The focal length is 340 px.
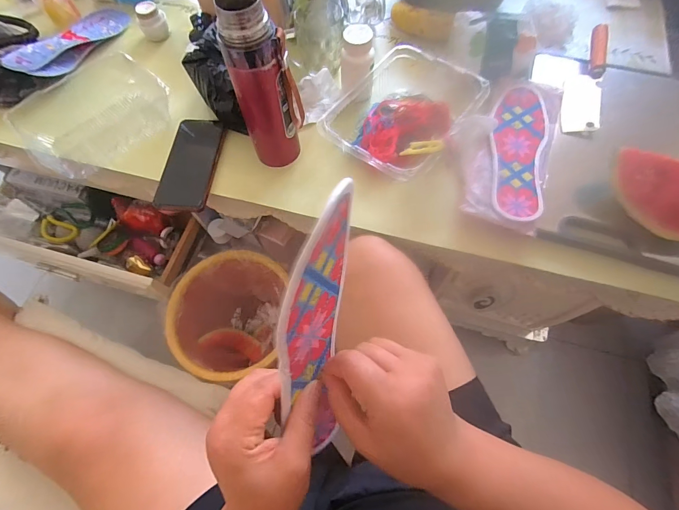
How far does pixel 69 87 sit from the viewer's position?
0.561 m

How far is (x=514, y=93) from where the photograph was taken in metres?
0.525

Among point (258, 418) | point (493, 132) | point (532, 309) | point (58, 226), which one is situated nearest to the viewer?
point (258, 418)

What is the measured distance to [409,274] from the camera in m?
0.439

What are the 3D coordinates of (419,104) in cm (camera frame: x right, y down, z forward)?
(12.2, -23.0, 51.6)

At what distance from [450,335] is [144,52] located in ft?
2.496

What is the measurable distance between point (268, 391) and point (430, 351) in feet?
0.778

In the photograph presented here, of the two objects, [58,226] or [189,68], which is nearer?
[189,68]

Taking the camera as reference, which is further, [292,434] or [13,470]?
[13,470]

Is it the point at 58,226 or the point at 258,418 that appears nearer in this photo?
the point at 258,418

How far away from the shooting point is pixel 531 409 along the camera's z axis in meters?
1.084

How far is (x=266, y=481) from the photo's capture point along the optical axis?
227 mm

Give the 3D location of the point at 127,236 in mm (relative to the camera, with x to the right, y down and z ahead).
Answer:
(-489, -43, 777)

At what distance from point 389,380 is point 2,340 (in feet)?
2.092

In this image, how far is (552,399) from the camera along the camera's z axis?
102.5 cm

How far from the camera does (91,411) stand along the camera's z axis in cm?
44.9

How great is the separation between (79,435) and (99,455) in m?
0.036

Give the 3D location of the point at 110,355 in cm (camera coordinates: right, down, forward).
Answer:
(-38.8, 17.1, 57.3)

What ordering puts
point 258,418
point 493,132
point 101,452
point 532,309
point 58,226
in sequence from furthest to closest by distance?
1. point 58,226
2. point 532,309
3. point 493,132
4. point 101,452
5. point 258,418

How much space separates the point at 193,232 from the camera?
77.4 centimetres

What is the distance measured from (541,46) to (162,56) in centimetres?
71.8

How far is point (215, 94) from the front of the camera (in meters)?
0.504

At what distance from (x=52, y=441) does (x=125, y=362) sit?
154 mm
